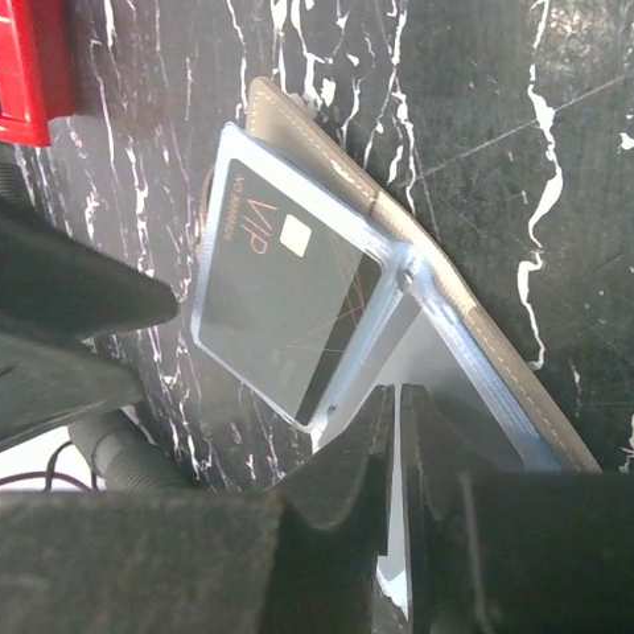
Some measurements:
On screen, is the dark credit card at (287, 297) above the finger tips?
Yes.
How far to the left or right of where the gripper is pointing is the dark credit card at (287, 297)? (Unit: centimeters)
Probably 3.3 centimeters to the left.
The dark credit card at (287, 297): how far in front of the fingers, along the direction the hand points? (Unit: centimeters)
About 3.8 centimeters along the axis.
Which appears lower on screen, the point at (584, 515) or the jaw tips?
In the photo, the point at (584, 515) appears lower than the jaw tips.
